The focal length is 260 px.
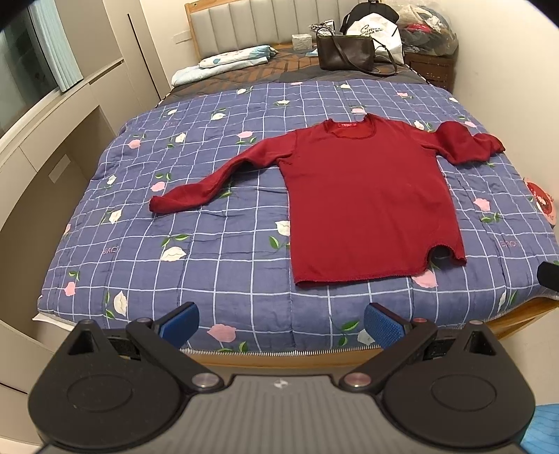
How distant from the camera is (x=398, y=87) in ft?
2.865

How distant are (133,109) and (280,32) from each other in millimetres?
1287

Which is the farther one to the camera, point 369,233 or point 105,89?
point 105,89

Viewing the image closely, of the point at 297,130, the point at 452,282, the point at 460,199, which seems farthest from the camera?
the point at 297,130

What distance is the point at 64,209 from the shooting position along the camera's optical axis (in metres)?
1.460

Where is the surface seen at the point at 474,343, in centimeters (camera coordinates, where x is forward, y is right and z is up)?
(7.5, 7.7, -4.0)

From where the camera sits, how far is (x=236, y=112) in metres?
0.864

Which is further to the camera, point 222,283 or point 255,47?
point 255,47

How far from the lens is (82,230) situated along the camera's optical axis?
2.071 ft

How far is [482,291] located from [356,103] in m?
0.729

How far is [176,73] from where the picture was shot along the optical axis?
137.8cm

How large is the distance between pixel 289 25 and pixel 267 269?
196.7cm

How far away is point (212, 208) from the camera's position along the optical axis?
1.948 ft

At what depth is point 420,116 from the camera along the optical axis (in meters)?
0.725

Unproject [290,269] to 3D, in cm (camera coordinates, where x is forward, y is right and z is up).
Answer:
(46.9, 1.8, -5.1)

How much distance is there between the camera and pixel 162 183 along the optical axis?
0.694 m

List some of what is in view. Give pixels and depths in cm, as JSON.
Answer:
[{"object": "brown handbag", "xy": [344, 52], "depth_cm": 105.7}, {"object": "white shopping bag", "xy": [376, 33], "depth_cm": 110.0}, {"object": "folded light-blue cloth", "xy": [223, 63], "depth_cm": 134.2}, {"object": "blue checked floral quilt", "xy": [227, 244], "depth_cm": 52.5}]

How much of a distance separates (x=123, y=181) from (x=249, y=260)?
0.591 meters
